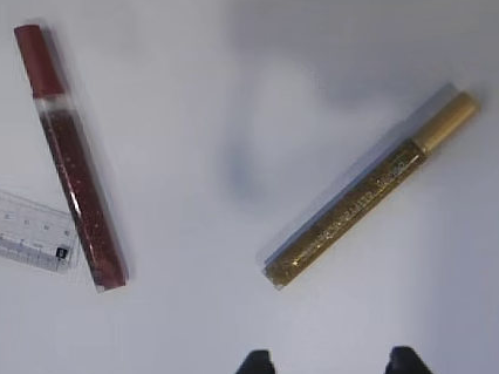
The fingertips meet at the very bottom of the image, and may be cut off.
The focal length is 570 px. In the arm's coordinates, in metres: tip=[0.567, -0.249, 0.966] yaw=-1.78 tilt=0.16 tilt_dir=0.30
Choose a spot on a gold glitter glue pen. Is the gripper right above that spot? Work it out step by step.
Gold glitter glue pen: at (370, 189)
Going straight down, the gripper lands at: (347, 203)
Offset right in the image ≈ 0.012 m
Offset up in the image ≈ 0.007 m
Image right, in the arm's axes = (cos(yaw), sin(yaw)) = (cos(-1.78), sin(-1.78)) = (-0.208, -0.978)
Image up, in the arm's axes = (-sin(yaw), cos(yaw)) = (0.978, -0.208)
Move = offset right × image right + offset up × image up = 0.012 × (-0.208, -0.978) + 0.007 × (0.978, -0.208) = (0.004, -0.013) m
Target = tip + move = (0.567, -0.249) + (0.004, -0.013) = (0.571, -0.262) m
Length of the move = √(0.004² + (-0.013)²) = 0.014 m
Lined up (within 0.02 m)? 0.014 < 0.02, so yes
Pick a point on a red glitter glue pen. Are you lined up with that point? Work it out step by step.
Red glitter glue pen: at (70, 154)
Going straight down, the gripper lands at: (347, 203)
Offset right in the image ≈ -0.134 m
Offset up in the image ≈ 0.022 m
Image right, in the arm's axes = (cos(yaw), sin(yaw)) = (cos(-1.78), sin(-1.78)) = (-0.208, -0.978)
Image up, in the arm's axes = (-sin(yaw), cos(yaw)) = (0.978, -0.208)
Move = offset right × image right + offset up × image up = -0.134 × (-0.208, -0.978) + 0.022 × (0.978, -0.208) = (0.049, 0.126) m
Target = tip + move = (0.567, -0.249) + (0.049, 0.126) = (0.616, -0.123) m
Length of the move = √(0.049² + 0.126²) = 0.135 m
Lined up (within 0.02 m)? 0.135 ≥ 0.02, so no
